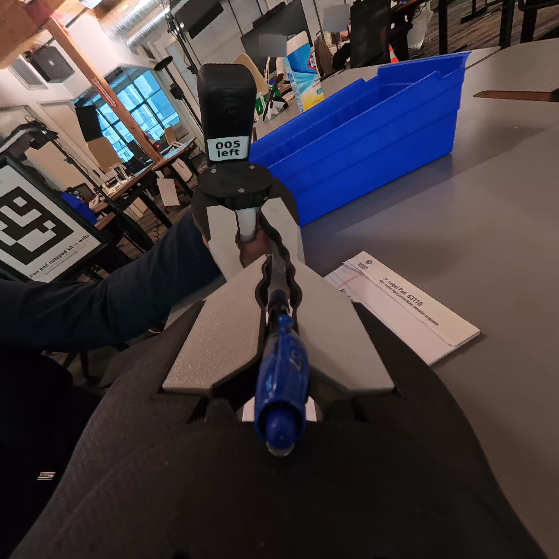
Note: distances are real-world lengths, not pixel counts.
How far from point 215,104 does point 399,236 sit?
0.213 m

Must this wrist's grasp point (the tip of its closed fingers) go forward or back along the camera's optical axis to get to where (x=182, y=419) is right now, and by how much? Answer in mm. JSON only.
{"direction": "back", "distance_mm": 96}

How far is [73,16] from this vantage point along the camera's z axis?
143.41 inches

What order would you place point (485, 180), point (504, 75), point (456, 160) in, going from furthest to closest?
point (504, 75) > point (456, 160) > point (485, 180)

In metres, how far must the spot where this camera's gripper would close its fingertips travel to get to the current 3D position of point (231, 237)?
0.065

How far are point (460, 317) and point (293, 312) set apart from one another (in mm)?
142

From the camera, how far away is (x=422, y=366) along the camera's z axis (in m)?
0.070

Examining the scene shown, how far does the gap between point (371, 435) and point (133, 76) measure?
23.901ft

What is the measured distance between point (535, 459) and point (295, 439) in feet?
0.476

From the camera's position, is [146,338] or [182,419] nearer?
[182,419]

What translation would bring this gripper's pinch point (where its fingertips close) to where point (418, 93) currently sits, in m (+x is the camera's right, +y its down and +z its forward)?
(0.153, -0.191, 0.106)

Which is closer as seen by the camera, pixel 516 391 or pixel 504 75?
pixel 516 391

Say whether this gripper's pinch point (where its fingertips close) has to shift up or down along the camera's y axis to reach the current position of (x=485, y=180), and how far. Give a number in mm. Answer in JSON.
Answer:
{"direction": "up", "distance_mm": 91}

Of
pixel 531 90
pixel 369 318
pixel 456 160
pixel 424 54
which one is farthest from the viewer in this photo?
pixel 424 54

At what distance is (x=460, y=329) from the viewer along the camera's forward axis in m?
0.162

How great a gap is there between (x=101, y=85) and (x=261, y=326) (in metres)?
5.690

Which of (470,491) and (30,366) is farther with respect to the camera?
(30,366)

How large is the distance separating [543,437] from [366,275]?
15.0 centimetres

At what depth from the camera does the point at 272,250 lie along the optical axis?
0.250 m

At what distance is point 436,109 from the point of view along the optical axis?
274mm

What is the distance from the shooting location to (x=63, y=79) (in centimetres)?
433.2

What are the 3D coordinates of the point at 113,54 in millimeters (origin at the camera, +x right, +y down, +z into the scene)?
(-3090, -4204, 4378)

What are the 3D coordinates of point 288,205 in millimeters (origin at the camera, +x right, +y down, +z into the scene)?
(9, -71, 225)

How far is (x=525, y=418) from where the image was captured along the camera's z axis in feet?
0.402

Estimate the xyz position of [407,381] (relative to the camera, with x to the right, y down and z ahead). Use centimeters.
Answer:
(3.6, 2.9, 6.6)

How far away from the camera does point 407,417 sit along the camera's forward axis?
0.189ft

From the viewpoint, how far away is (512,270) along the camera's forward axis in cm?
17.6
